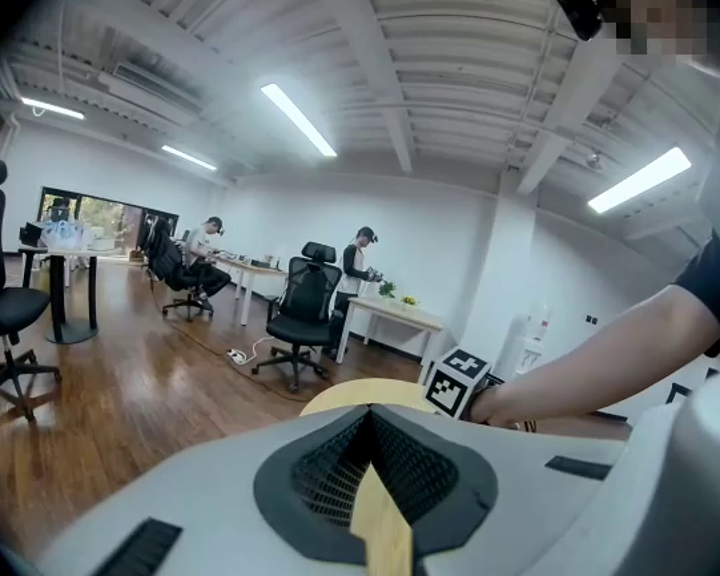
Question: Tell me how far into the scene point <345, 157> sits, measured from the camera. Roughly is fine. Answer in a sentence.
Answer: Point <345, 157> is at a depth of 114 in.

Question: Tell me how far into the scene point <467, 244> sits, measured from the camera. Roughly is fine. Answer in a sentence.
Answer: Point <467, 244> is at a depth of 93 in.

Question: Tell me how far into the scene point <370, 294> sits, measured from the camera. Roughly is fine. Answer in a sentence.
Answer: Point <370, 294> is at a depth of 94 in.

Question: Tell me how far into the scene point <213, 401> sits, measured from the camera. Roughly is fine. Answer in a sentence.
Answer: Point <213, 401> is at a depth of 40 in.

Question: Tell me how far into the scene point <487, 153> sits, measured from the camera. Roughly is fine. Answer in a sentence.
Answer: Point <487, 153> is at a depth of 76 in.

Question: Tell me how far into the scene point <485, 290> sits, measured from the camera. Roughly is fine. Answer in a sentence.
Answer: Point <485, 290> is at a depth of 85 in.

